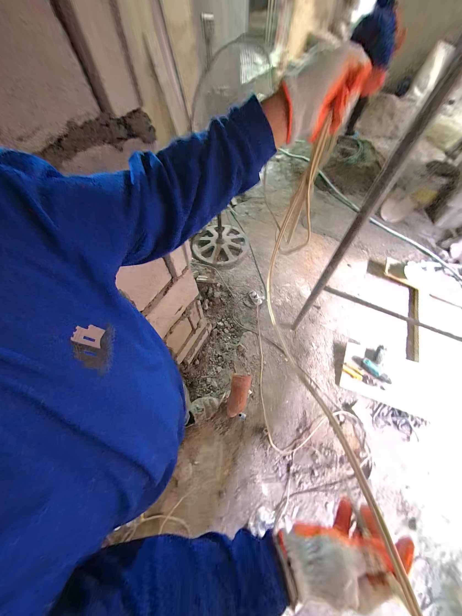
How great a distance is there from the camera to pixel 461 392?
3.674 feet

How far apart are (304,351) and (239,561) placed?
1.137 meters

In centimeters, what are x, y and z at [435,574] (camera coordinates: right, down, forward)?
(89.7, 117.0, 87.7)

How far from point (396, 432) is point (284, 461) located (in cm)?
61.6

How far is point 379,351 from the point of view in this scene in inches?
46.14

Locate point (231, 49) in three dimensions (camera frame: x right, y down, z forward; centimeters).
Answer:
(0.1, -106.7, 82.3)

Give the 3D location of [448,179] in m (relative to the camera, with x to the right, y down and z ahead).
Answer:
(1.923, -1.138, 1.768)

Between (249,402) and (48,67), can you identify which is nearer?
(48,67)

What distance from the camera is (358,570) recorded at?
241mm

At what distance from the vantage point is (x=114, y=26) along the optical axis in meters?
0.289

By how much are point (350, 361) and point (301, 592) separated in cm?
117.7

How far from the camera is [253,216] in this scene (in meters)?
2.254

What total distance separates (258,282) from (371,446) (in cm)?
119.7

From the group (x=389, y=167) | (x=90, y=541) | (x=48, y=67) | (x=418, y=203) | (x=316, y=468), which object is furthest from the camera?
(x=418, y=203)

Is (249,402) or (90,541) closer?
(90,541)

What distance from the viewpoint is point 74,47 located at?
0.924ft

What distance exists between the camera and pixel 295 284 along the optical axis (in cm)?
159.7

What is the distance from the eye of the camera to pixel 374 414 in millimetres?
1092

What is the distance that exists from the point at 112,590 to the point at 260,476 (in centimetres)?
105.9

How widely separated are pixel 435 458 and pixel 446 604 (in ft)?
1.703

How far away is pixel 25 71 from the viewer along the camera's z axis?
9.73 inches

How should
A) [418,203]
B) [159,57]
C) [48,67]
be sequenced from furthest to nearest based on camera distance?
[418,203]
[159,57]
[48,67]

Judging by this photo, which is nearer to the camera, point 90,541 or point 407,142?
point 90,541
